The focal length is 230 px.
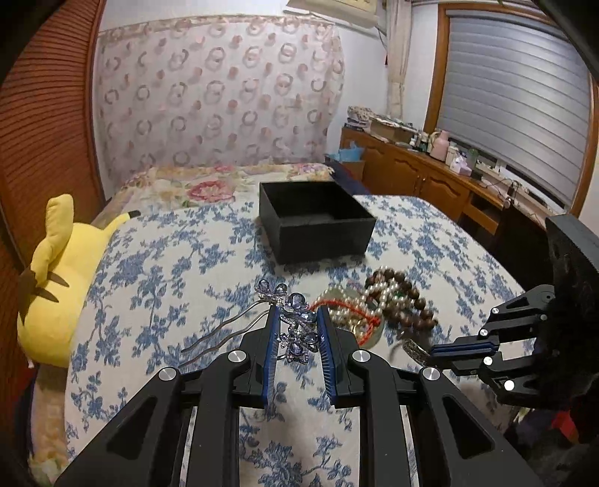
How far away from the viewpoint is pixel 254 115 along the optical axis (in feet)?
5.814

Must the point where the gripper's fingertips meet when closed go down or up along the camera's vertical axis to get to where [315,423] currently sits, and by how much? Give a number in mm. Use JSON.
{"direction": "down", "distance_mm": 95}

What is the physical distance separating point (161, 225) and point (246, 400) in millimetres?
341

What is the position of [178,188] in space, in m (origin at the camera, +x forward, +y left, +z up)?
(1.062, 0.640, 0.347)

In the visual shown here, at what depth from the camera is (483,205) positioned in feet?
3.523

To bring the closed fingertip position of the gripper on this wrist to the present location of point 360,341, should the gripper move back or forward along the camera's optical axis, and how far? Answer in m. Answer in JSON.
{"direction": "forward", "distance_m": 0.067}

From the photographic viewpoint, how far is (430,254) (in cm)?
33.5

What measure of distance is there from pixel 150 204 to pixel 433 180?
65.64 inches

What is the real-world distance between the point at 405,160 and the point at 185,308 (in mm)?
1759

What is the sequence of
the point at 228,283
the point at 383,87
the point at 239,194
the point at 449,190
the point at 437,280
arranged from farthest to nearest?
the point at 383,87
the point at 449,190
the point at 239,194
the point at 437,280
the point at 228,283

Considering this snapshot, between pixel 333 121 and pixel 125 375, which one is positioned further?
pixel 333 121

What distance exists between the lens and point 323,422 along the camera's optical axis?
0.144 m

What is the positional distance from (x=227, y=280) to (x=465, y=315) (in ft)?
1.002

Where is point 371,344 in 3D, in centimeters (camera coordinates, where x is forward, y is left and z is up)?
(20.4, -7.0, -8.7)

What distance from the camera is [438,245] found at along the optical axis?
36.4 cm

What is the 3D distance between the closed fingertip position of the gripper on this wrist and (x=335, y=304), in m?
0.097

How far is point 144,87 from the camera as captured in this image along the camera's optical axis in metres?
1.205

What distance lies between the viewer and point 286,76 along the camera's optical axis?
1.613 meters

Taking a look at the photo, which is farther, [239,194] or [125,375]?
[239,194]

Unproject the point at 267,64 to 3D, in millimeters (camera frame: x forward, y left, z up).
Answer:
(1493, 276, 1667)

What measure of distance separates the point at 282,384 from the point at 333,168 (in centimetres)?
152.7

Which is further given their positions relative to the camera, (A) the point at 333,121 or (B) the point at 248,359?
(A) the point at 333,121

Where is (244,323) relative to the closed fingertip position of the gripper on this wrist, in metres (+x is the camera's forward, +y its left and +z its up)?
(0.080, 0.053, -0.031)

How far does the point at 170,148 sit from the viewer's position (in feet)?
5.420

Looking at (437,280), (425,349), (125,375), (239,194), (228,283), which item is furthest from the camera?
(239,194)

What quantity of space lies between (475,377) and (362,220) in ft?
0.768

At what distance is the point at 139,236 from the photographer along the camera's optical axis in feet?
0.968
